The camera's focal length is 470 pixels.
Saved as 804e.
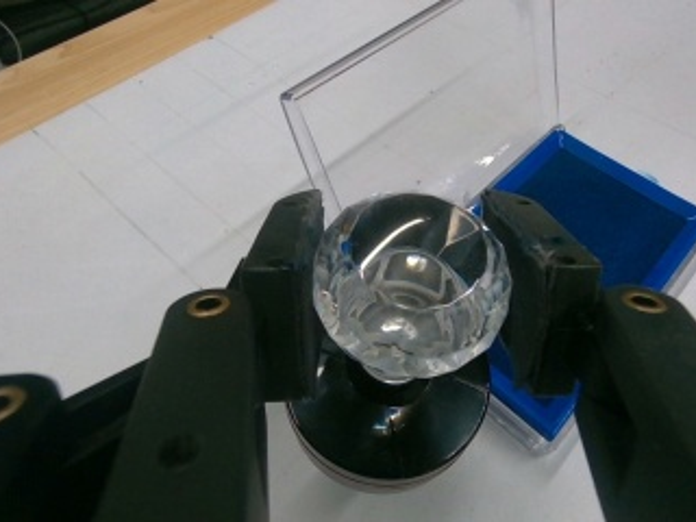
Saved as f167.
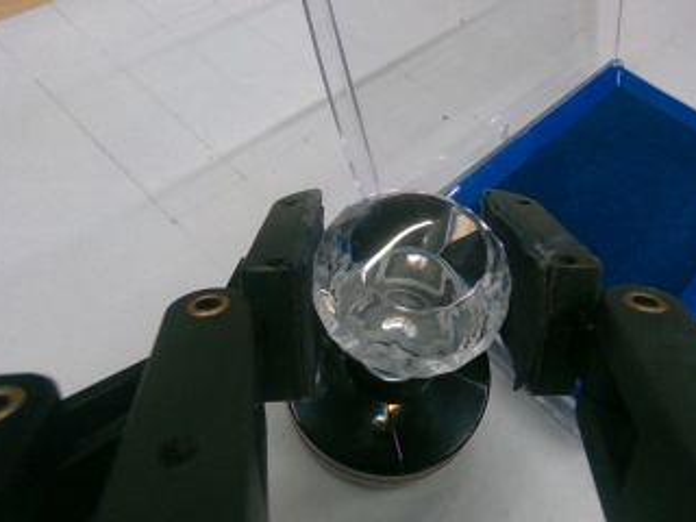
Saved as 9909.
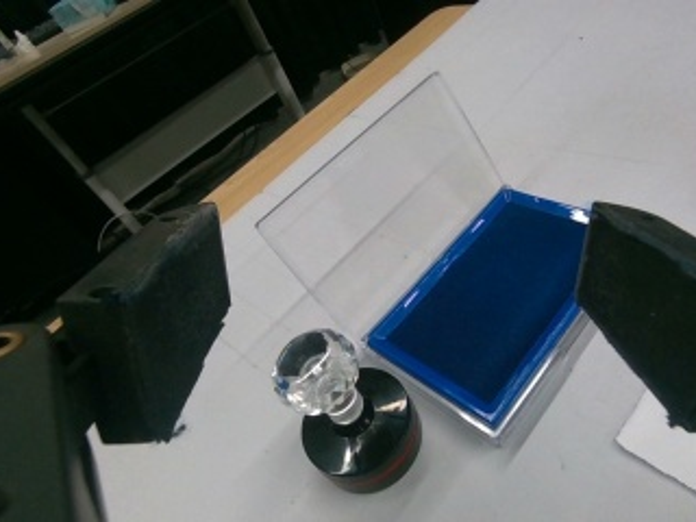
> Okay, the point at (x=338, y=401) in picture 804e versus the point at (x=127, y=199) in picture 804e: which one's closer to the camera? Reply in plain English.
Out of the point at (x=338, y=401) in picture 804e and the point at (x=127, y=199) in picture 804e, closest to the camera is the point at (x=338, y=401) in picture 804e.
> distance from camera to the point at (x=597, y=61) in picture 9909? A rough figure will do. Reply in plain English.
Along the camera's viewing axis, the point at (x=597, y=61) in picture 9909 is 15 inches out.
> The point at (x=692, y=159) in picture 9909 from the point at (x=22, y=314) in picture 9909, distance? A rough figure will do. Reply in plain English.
From the point at (x=692, y=159) in picture 9909 to the point at (x=22, y=314) in picture 9909 it is 71 inches.
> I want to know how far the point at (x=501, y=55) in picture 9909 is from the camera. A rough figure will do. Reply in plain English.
The distance between the lens and the point at (x=501, y=55) in picture 9909 is 17 inches.
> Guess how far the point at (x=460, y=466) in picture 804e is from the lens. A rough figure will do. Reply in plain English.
Looking through the camera, the point at (x=460, y=466) in picture 804e is about 6 inches away.
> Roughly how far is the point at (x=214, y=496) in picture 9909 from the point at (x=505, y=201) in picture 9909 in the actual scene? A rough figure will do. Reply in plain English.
The straight-line distance between the point at (x=214, y=496) in picture 9909 and the point at (x=505, y=201) in picture 9909 is 9 inches.
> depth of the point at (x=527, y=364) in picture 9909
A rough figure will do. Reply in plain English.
Along the camera's viewing axis, the point at (x=527, y=364) in picture 9909 is 8 inches out.
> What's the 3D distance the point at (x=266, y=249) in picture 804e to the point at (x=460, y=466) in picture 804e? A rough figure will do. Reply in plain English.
Between the point at (x=266, y=249) in picture 804e and the point at (x=460, y=466) in picture 804e, the distance is 5 inches.
